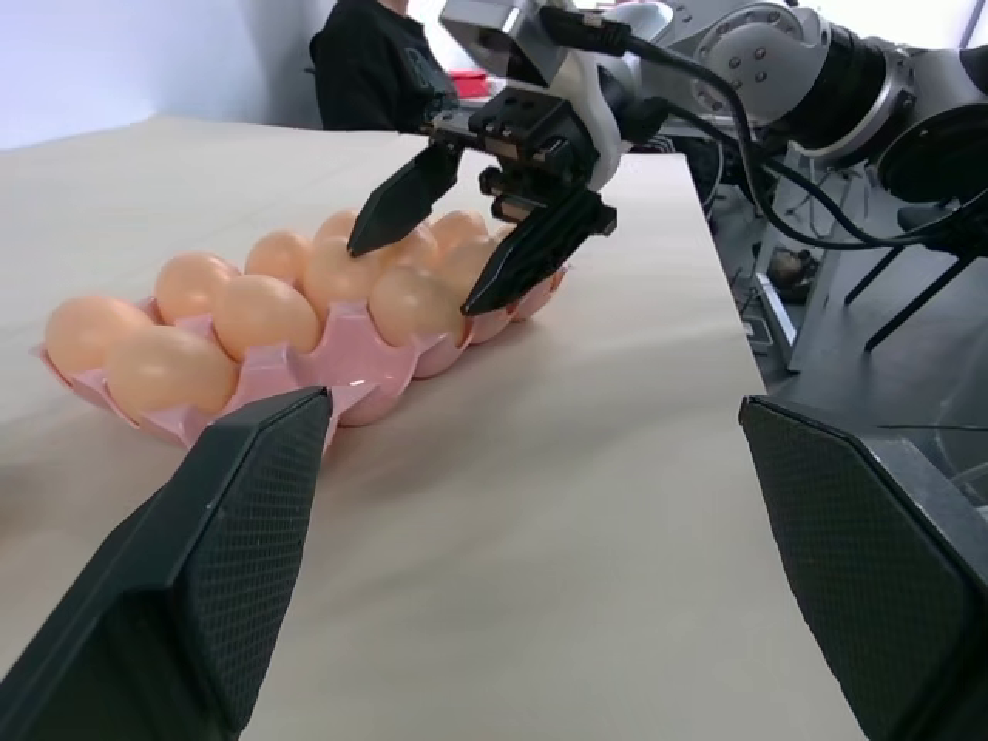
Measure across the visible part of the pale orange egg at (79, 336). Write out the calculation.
Actual size ≈ 3.3 cm
Opposite edges: (51, 360), (122, 301)
Apparent size = √((122 - 51)² + (360 - 301)²) = 92 px
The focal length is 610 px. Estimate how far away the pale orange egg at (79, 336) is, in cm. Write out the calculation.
Depth = focal length · actual size / apparent size = 610 · 3.3 / 92 = 21.9 cm
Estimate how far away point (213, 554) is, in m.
0.062
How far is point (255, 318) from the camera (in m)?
0.235
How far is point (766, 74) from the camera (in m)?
0.286
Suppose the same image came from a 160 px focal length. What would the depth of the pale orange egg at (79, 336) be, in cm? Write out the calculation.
Depth = focal length · actual size / apparent size = 160 · 3.3 / 92 = 5.7 cm
